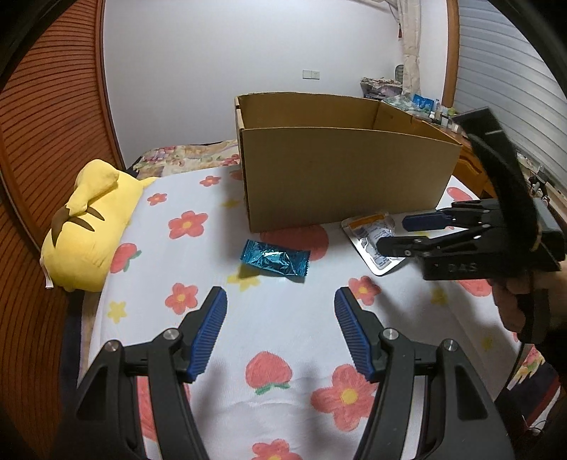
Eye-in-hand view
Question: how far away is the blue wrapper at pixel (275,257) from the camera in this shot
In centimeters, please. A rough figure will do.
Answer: About 21 centimeters

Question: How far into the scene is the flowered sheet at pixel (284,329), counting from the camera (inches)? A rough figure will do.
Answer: About 7 inches

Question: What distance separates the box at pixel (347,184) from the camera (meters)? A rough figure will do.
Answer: About 0.22 meters

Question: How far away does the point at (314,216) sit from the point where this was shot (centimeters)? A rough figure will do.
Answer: About 25 centimeters

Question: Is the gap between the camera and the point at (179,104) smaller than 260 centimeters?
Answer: Yep

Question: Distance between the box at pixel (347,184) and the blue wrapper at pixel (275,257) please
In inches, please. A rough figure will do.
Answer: About 4 inches

